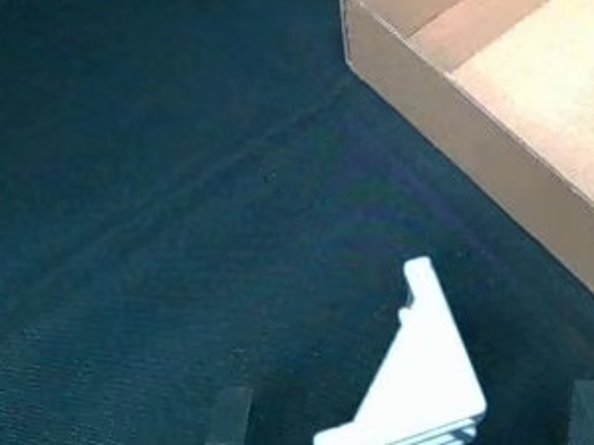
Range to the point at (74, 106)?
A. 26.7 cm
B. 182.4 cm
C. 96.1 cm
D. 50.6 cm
A
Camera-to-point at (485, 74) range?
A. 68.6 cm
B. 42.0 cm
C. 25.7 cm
C
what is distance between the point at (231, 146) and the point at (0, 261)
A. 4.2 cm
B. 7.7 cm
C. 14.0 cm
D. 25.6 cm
B
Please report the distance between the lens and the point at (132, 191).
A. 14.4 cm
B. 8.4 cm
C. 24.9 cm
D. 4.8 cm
C
